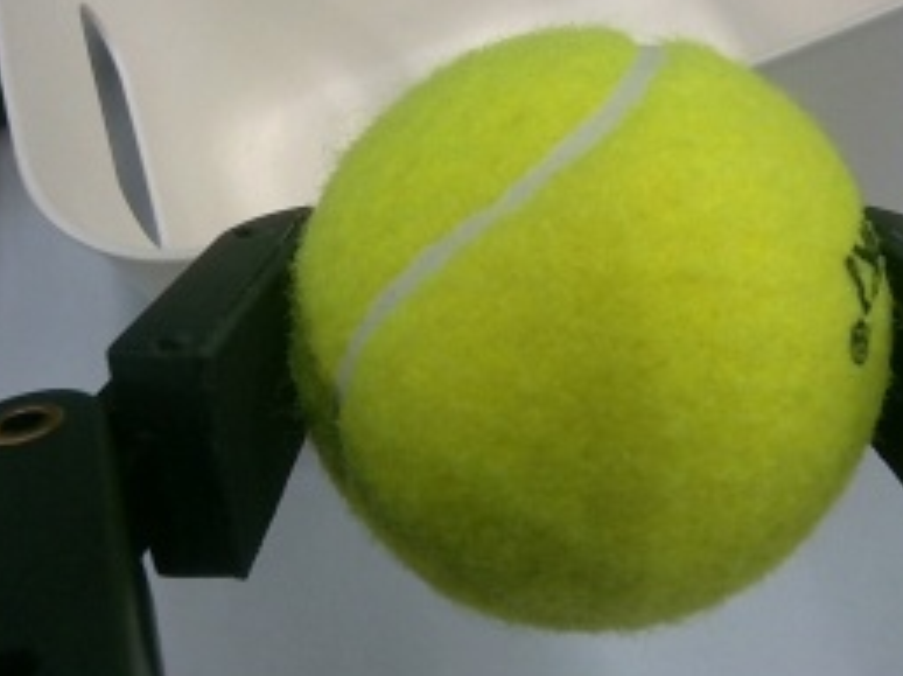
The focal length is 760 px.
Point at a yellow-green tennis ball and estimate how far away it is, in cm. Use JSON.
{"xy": [589, 288], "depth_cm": 7.0}
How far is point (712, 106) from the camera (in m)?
0.08
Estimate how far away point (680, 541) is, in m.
0.07
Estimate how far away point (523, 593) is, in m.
0.08
